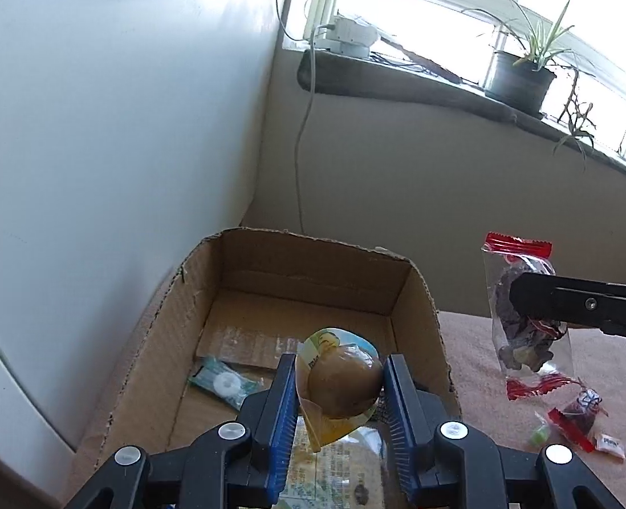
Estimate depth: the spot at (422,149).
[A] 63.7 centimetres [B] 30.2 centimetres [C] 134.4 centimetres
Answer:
[A]
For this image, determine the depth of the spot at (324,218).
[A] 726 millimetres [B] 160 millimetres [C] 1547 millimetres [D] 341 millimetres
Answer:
[A]
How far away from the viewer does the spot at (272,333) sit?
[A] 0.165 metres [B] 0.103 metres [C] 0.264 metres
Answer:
[C]
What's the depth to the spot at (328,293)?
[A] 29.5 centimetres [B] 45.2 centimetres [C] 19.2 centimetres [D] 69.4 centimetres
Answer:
[A]
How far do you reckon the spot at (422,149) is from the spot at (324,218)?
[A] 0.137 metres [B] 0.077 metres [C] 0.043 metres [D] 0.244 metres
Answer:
[D]
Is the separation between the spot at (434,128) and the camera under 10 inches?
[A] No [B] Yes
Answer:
[A]
